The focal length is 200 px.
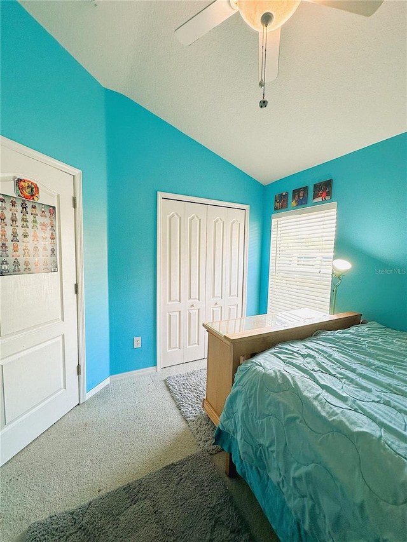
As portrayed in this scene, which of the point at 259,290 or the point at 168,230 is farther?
the point at 259,290

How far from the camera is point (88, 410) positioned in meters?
1.80

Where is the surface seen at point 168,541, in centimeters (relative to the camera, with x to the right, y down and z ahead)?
(-17, 130, 98)

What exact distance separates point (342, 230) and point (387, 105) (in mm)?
1022

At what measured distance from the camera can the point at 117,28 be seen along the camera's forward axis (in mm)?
1450

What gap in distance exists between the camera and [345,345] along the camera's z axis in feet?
4.48

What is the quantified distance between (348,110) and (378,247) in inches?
46.4

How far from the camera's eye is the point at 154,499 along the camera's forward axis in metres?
1.15

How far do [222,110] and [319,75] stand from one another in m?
0.82

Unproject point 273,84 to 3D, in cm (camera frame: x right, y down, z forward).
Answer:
(54, -143, 155)

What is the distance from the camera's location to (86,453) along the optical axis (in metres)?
1.42

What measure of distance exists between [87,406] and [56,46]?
292 centimetres

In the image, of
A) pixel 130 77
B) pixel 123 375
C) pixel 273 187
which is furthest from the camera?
pixel 273 187

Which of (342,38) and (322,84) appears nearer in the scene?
(342,38)

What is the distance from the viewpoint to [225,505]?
1114 millimetres

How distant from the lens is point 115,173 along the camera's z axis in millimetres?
2096

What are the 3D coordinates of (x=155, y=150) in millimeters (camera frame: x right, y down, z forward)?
(-532, -1340, 2260)

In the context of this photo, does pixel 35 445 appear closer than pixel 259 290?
Yes

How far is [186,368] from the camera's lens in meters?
2.49

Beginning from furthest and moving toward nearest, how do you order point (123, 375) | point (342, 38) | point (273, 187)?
point (273, 187), point (123, 375), point (342, 38)

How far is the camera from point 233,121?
2.02 m

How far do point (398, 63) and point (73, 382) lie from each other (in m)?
3.32

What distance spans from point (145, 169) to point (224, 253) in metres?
1.38
